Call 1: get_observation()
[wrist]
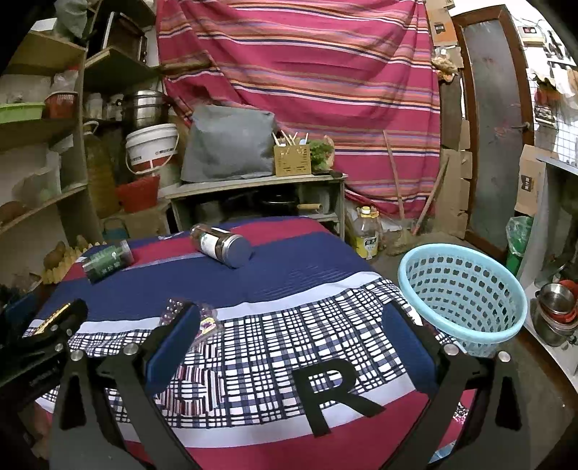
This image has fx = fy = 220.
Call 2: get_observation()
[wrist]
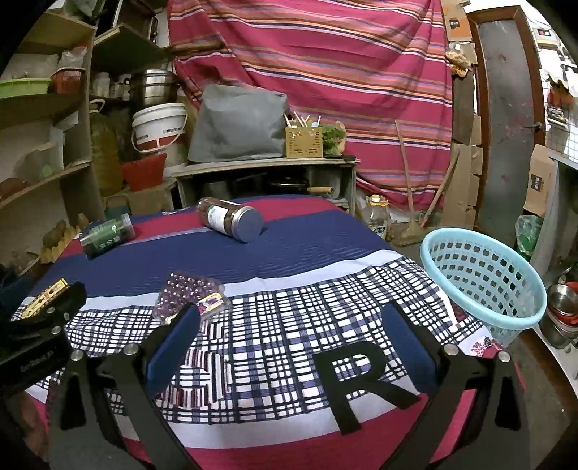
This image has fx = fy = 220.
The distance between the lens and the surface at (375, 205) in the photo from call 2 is 1.13 metres.
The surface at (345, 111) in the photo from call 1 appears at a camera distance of 1.16 metres.
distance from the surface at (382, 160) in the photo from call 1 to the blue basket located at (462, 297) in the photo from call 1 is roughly 1.19 metres
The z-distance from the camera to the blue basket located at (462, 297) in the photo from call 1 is 0.36 metres.
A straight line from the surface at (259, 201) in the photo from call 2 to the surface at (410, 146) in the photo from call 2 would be 1.28 metres long.
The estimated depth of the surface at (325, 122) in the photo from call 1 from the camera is 1.17 metres.
